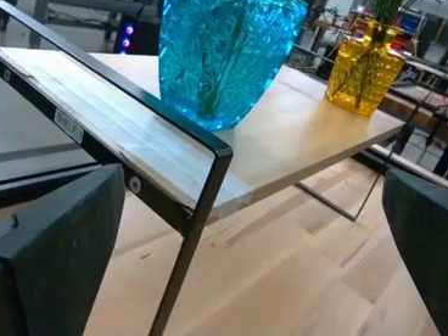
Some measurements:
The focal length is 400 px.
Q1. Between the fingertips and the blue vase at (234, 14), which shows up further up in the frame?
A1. the blue vase at (234, 14)

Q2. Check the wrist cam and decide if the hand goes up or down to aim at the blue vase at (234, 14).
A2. up

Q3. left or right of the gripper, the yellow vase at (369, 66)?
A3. right

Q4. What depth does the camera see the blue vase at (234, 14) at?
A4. 21.9 centimetres

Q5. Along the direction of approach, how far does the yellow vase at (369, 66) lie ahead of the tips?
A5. 32.2 centimetres

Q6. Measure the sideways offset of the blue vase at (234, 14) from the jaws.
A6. left: 0.5 centimetres

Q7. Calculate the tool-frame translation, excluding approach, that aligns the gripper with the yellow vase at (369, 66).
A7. right: 14.5 centimetres / down: 3.5 centimetres

